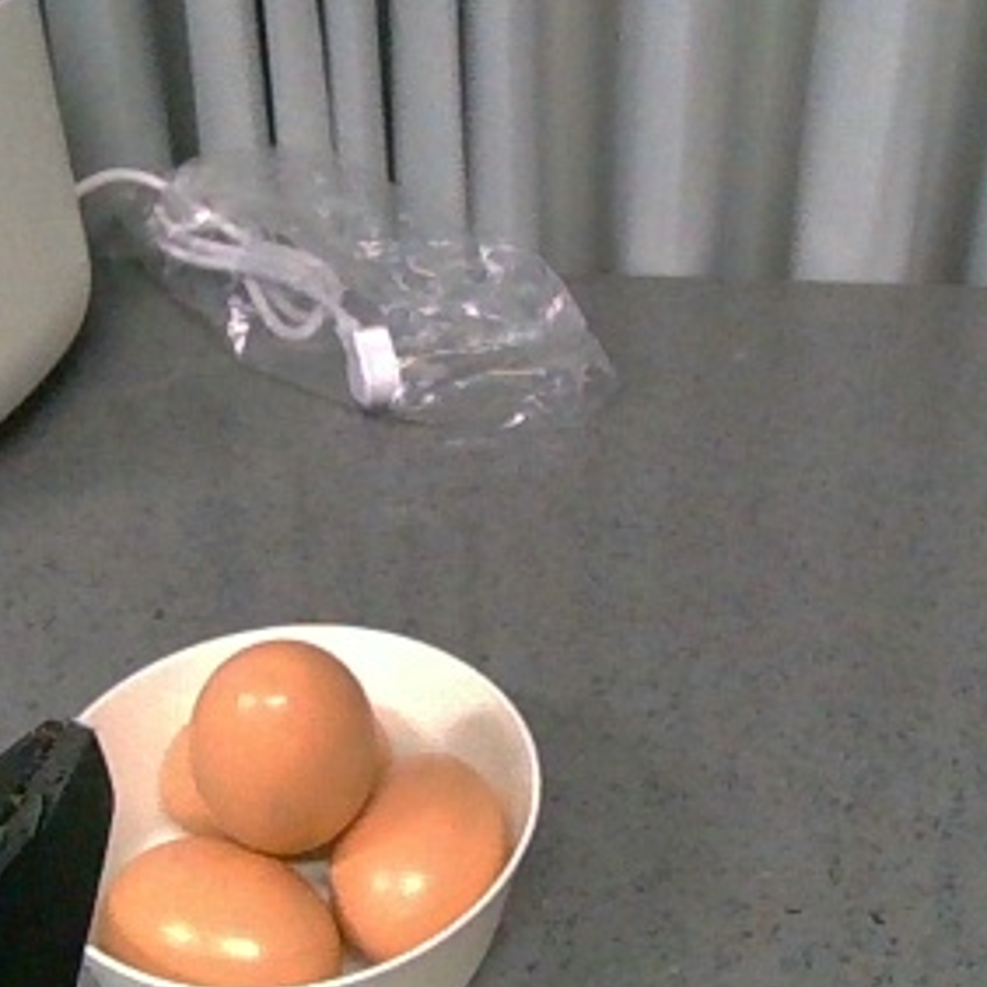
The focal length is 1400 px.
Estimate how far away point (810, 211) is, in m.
0.704
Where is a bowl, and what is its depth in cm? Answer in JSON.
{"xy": [435, 701], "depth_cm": 37.0}
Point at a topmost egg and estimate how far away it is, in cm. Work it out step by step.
Pixel: (288, 750)
Edges: (238, 653), (330, 838)
Apparent span = sqrt((330 - 238)^2 + (838 - 653)^2) = 207 px
Actual span: about 4.9 cm
Distance = focal length * actual span / apparent span = 1400 * 4.9 / 207 = 33.1 cm
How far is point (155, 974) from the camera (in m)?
0.297
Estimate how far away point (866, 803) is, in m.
0.384
